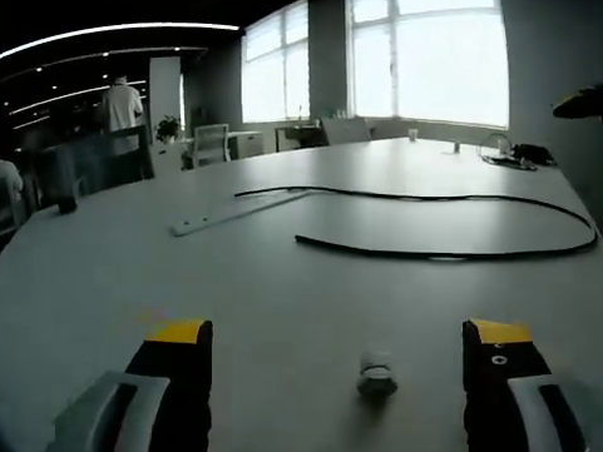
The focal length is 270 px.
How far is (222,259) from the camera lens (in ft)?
1.025

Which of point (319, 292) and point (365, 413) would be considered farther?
point (319, 292)

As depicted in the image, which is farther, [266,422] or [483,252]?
[483,252]

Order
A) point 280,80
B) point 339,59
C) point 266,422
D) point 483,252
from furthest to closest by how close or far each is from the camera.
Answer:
point 280,80 → point 339,59 → point 483,252 → point 266,422

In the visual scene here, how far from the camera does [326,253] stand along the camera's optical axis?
314 mm

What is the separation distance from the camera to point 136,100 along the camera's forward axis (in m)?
2.114

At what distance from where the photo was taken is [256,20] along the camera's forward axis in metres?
3.811

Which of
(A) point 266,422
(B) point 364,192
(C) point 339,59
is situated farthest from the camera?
(C) point 339,59

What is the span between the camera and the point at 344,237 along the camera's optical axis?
0.352 metres

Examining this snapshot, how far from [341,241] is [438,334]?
18.8cm

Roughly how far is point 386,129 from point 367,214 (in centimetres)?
252.9

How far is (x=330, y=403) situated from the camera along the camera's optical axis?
0.137 m

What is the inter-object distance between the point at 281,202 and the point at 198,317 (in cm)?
32.2

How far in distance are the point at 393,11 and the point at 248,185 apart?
2819 millimetres

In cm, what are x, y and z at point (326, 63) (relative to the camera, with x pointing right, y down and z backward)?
(27.0, -208.7, -294.3)

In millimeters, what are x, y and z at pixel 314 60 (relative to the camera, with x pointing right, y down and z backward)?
(111, -2233, -3100)

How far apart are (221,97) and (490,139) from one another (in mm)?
5380

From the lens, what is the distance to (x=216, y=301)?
240 mm

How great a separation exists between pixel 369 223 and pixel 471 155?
3.370 feet

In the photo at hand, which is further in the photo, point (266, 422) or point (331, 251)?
point (331, 251)

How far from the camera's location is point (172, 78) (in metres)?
4.899

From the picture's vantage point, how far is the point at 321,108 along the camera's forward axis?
3.256m

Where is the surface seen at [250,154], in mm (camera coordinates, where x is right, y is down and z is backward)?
(-738, -989, -3596)
